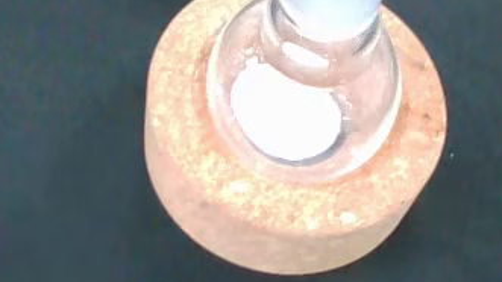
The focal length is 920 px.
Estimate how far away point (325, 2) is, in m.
0.197
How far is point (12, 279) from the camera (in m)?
0.234
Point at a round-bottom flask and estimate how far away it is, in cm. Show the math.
Pixel: (304, 91)
Opposite edges: (222, 31), (390, 40)
Size in the image = sqrt((390 - 222)**2 + (40 - 31)**2) = 168 px
Real size ~ 4.3 cm
Distance = focal length * real size / size in the image = 920 * 4.3 / 168 = 23.5 cm
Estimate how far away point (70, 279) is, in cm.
23.7
